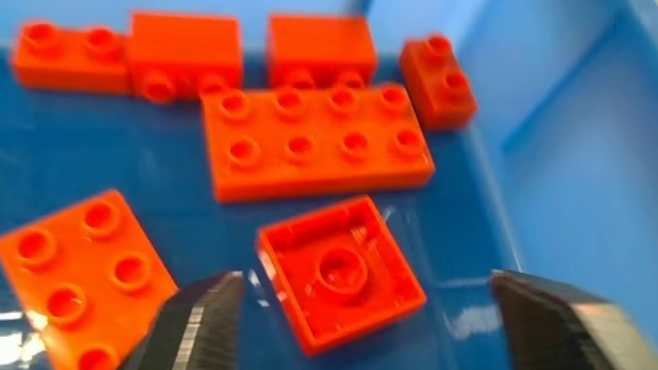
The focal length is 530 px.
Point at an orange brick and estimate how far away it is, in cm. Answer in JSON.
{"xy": [287, 141], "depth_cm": 14.4}
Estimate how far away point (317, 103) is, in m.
0.154
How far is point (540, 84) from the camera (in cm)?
14.1
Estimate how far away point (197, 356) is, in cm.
7.2
